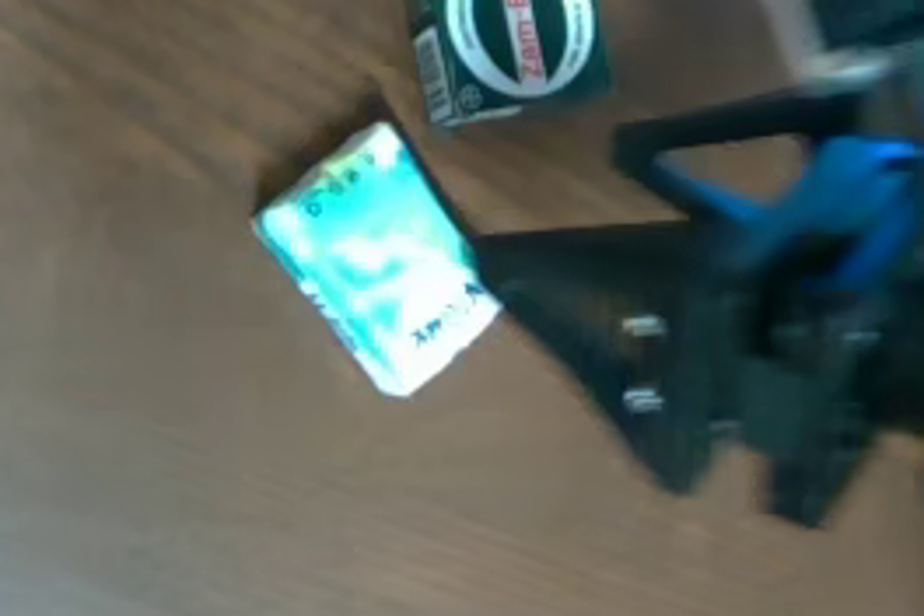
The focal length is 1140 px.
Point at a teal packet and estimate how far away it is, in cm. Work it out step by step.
Position in the image: (365, 243)
Edge pixels: (315, 167), (459, 352)
Apparent span = √((459 - 315)² + (352 - 167)²) = 234 px
True span ≈ 7.6 cm
Depth = focal length × true span / apparent span = 1140 × 7.6 / 234 = 37.0 cm
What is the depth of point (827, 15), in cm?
22.1
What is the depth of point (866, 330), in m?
0.233
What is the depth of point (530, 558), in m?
0.405
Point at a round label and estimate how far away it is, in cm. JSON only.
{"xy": [519, 5], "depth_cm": 39.4}
